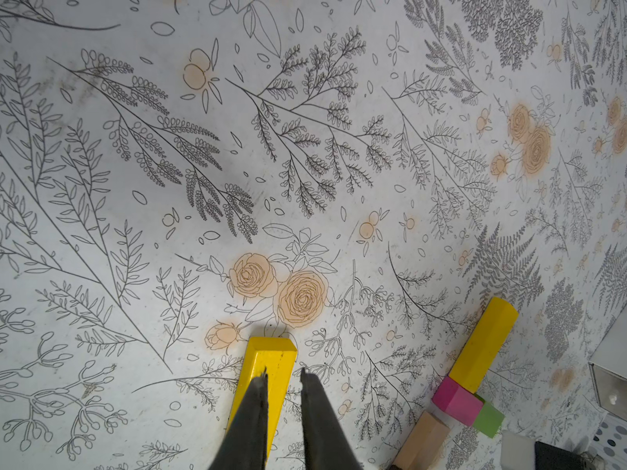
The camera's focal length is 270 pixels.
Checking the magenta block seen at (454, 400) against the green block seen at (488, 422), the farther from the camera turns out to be the green block.
